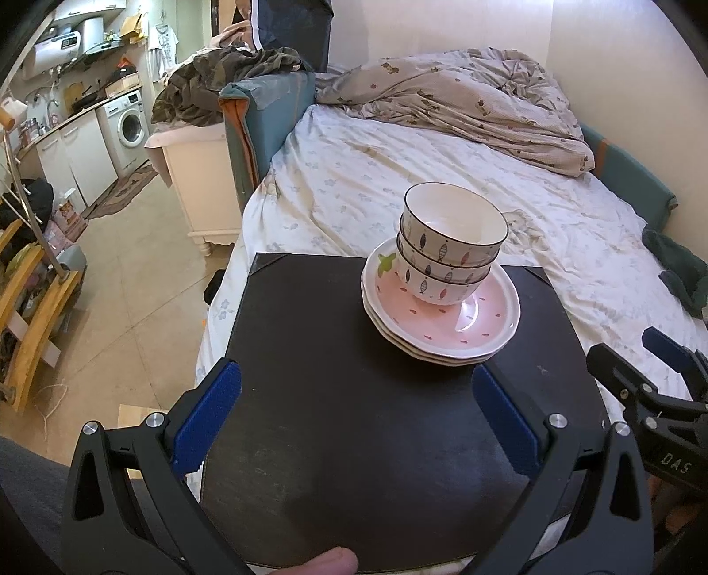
[INFO] the spot at pixel column 217, row 401 or the spot at pixel column 567, row 344 nearer camera: spot at pixel column 217, row 401
[INFO] camera proximity the spot at pixel column 505, row 320 vs the spot at pixel column 394, row 239: spot at pixel column 505, row 320
[INFO] the spot at pixel column 325, row 279 vs the spot at pixel column 326, row 182 closest: spot at pixel column 325, row 279
[INFO] the spot at pixel column 155, row 255 depth from viewpoint (inches): 41.6
